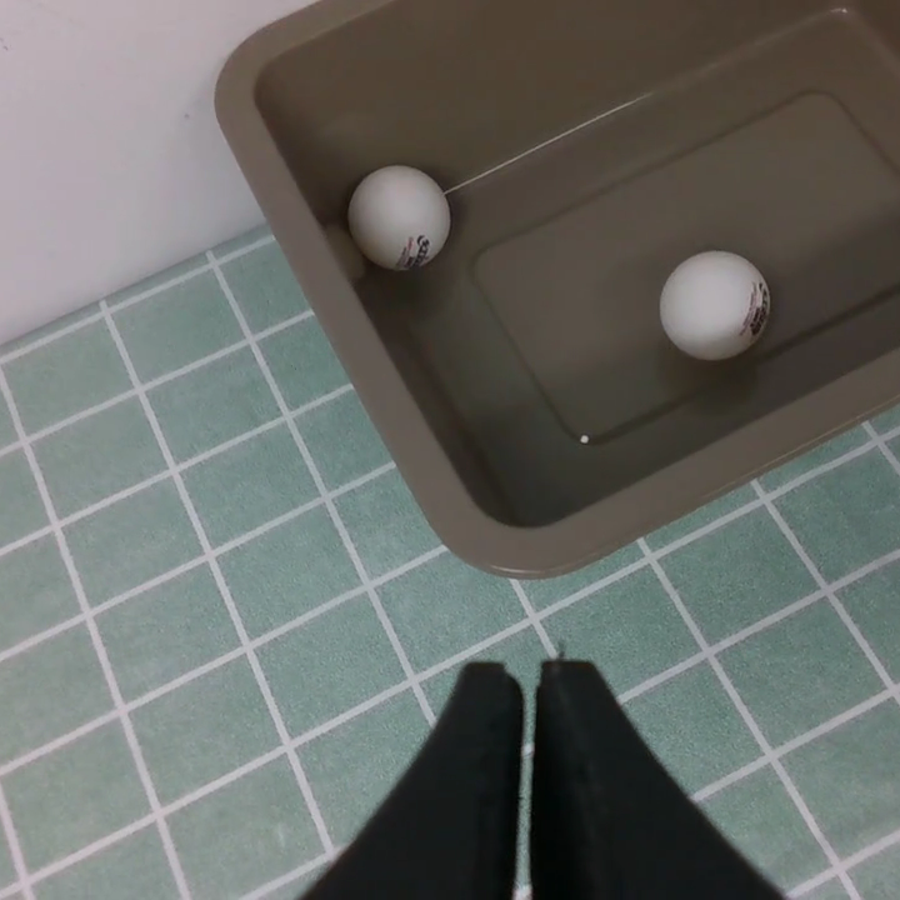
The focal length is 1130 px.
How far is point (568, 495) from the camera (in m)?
0.418
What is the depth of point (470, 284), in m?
0.459
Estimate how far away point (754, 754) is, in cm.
37.7
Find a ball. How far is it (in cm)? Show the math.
Location: (399, 214)
Edges: (398, 165), (398, 269)
Apparent span = 269 - 165 = 104 px
Real span ≈ 4.0 cm
Depth = focal length * real span / apparent span = 1130 * 4.0 / 104 = 43.5 cm
